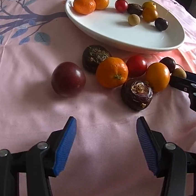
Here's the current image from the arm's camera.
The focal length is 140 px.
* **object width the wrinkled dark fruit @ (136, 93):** 0.039 m
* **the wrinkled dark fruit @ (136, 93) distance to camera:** 0.159 m
